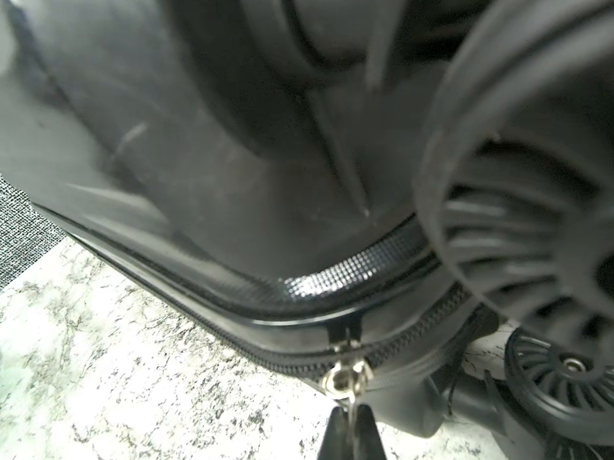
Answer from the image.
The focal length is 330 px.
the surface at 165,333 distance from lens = 34.7 cm
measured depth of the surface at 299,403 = 22.2 cm
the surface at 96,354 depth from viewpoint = 37.8 cm
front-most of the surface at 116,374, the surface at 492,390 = the surface at 492,390
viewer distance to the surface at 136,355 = 34.5 cm
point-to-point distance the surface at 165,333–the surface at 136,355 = 3.3 cm
